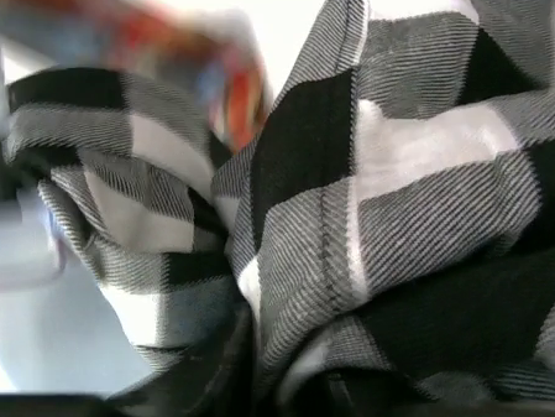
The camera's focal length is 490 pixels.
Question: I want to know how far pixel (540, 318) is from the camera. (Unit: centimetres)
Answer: Maybe 9.4 centimetres.

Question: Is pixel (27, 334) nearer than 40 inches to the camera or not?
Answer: Yes.

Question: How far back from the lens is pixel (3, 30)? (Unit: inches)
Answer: Somewhere near 10.3 inches.

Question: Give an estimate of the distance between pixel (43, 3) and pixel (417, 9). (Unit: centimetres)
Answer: Close to 20.8 centimetres.

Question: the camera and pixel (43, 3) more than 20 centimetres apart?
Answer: Yes.

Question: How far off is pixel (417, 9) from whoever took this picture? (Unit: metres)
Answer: Looks like 0.137 metres.

